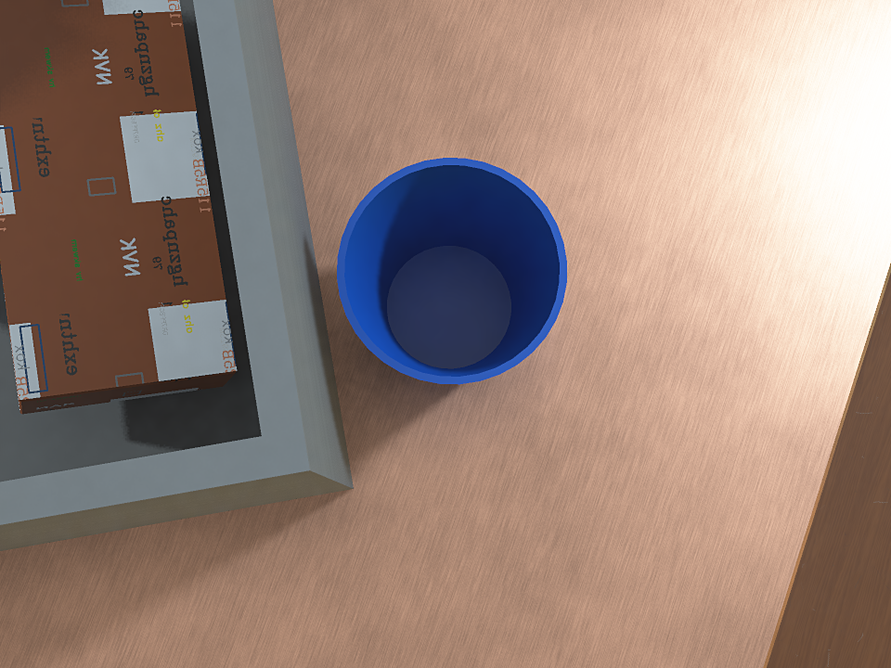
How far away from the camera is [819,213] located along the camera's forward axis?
0.626 m

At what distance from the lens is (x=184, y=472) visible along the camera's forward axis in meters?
0.388

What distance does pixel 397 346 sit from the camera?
23.45 inches

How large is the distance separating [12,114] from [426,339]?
0.203 meters

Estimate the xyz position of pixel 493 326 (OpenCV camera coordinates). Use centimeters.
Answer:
(2.2, -0.4, 61.3)

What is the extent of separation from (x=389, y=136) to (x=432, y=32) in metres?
0.055

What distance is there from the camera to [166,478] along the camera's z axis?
15.26 inches

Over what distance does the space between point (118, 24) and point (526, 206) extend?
19.9 centimetres

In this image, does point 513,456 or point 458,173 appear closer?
point 458,173

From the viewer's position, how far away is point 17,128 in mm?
562

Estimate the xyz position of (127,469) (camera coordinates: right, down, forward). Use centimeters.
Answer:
(-9.2, 3.9, 38.8)

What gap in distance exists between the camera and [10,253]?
1.811 ft

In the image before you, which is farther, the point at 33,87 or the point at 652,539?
the point at 652,539

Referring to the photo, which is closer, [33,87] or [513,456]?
[33,87]

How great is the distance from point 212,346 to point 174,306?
0.075 ft

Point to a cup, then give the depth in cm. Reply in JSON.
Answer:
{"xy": [452, 271], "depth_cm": 61.6}

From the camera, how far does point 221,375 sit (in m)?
0.570

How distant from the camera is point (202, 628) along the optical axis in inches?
23.51
